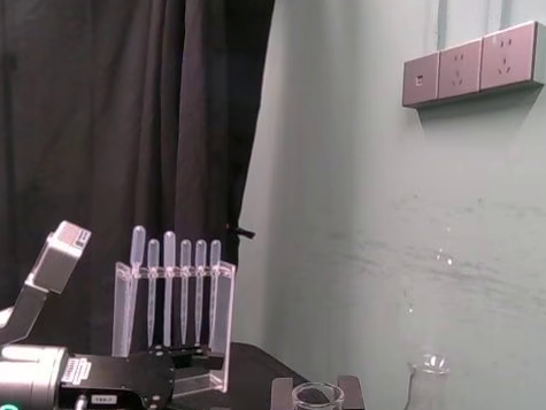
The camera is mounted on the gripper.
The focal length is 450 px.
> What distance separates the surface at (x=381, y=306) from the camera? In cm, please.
97.3
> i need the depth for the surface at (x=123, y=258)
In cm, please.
117.6
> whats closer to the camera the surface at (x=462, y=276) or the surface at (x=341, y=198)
surface at (x=462, y=276)
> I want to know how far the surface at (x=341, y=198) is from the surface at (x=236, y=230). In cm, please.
35.0
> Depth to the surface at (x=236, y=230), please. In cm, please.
131.6
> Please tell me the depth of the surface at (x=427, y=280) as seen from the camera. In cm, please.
86.5
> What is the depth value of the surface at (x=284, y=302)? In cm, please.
132.7
